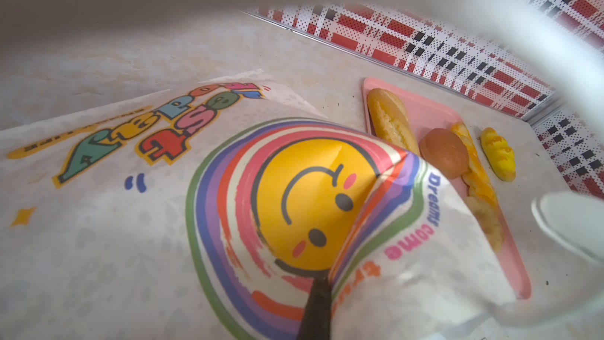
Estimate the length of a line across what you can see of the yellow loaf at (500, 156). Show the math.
Physical span ~ 12.2 cm
Edge pixels: (487, 128), (512, 180)
Span in the image = sqrt((512 - 487)**2 + (180 - 128)**2) = 58 px
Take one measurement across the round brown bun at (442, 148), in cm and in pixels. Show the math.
Physical span ~ 9.0 cm
Edge pixels: (426, 135), (467, 169)
Span in the image = sqrt((467 - 426)**2 + (169 - 135)**2) = 53 px
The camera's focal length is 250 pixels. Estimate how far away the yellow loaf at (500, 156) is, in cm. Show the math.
Depth = focal length * physical span / span in the image = 250 * 12.2 / 58 = 52.6 cm
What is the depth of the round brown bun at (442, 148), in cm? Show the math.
Depth = focal length * physical span / span in the image = 250 * 9.0 / 53 = 42.5 cm
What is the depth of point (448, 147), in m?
0.44
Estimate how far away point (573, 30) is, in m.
0.60
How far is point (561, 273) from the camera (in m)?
0.46
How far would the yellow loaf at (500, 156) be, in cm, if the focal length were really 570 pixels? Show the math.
Depth = focal length * physical span / span in the image = 570 * 12.2 / 58 = 119.9 cm
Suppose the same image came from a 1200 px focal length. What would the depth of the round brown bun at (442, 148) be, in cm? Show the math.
Depth = focal length * physical span / span in the image = 1200 * 9.0 / 53 = 203.8 cm
